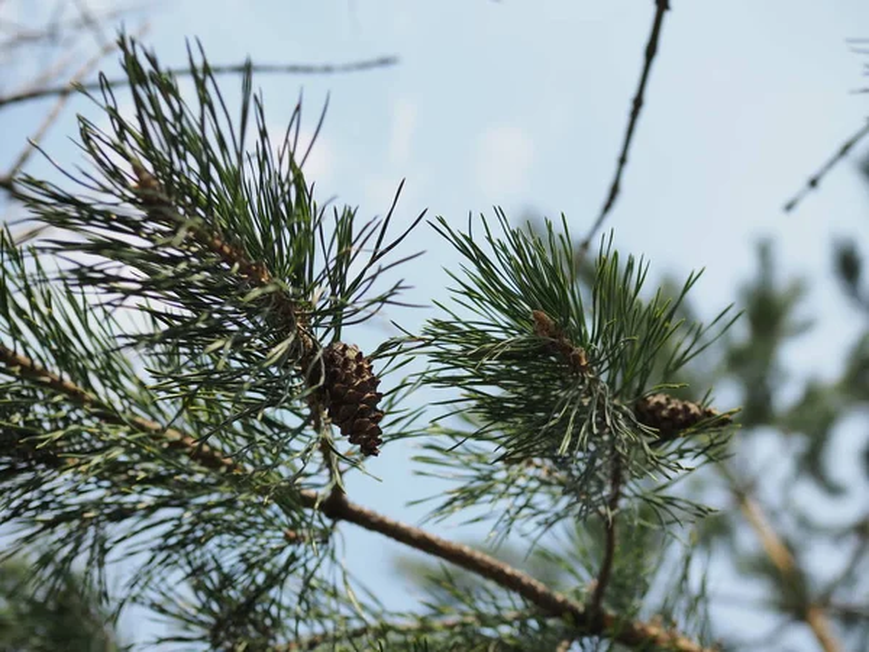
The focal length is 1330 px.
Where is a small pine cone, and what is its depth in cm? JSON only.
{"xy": [354, 396], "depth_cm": 44.1}
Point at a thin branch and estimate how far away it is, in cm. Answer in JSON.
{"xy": [609, 538], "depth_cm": 53.8}
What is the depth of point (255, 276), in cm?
44.4
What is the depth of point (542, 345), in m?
0.481
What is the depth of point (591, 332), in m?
0.489
